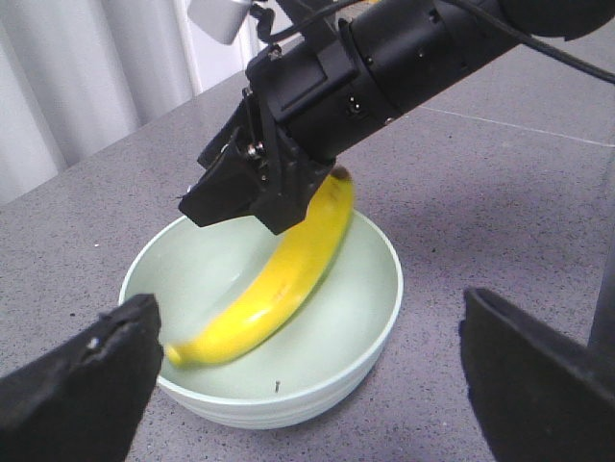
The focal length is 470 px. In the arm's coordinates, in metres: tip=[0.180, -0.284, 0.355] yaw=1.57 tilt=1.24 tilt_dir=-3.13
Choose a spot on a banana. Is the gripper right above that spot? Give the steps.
Banana: pixel (300, 260)
Spot straight below the gripper: below the picture
Gap right in the picture ~ -0.006 m
Gap up in the picture ~ 0.190 m
Picture right, in the arm's axes = (cos(yaw), sin(yaw)) = (cos(1.57), sin(1.57)) = (0.001, 1.000)
Picture up, in the arm's axes = (-sin(yaw), cos(yaw)) = (-1.000, 0.001)
Move = gap right * picture right + gap up * picture up = -0.006 * (0.001, 1.000) + 0.190 * (-1.000, 0.001) = (-0.190, -0.006) m
Goal = tip + move = (0.180, -0.284) + (-0.190, -0.006) = (-0.010, -0.290) m
Distance to move = sqrt((-0.190)**2 + (-0.006)**2) = 0.190 m
Lined up (within 0.02 m)? 0.190 >= 0.02, so no
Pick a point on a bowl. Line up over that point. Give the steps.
Bowl: pixel (300, 372)
Spot straight below the gripper: below the picture
Gap right in the picture ~ -0.005 m
Gap up in the picture ~ 0.134 m
Picture right, in the arm's axes = (cos(yaw), sin(yaw)) = (cos(1.57), sin(1.57)) = (0.001, 1.000)
Picture up, in the arm's axes = (-sin(yaw), cos(yaw)) = (-1.000, 0.001)
Move = gap right * picture right + gap up * picture up = -0.005 * (0.001, 1.000) + 0.134 * (-1.000, 0.001) = (-0.134, -0.005) m
Goal = tip + move = (0.180, -0.284) + (-0.134, -0.005) = (0.046, -0.289) m
Distance to move = sqrt((-0.134)**2 + (-0.005)**2) = 0.134 m
Already lined up (within 0.02 m)? 0.134 >= 0.02, so no
